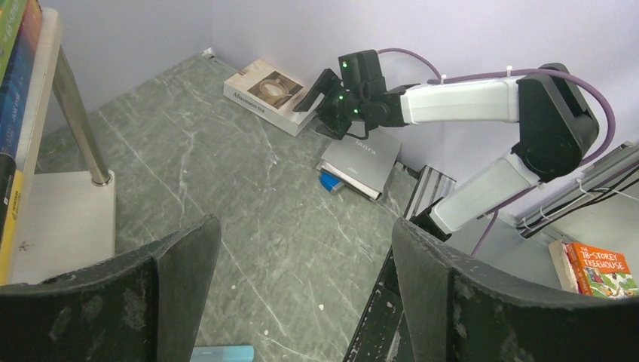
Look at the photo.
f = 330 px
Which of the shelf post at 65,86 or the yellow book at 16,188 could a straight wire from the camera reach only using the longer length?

the shelf post

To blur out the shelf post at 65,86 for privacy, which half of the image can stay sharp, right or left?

right

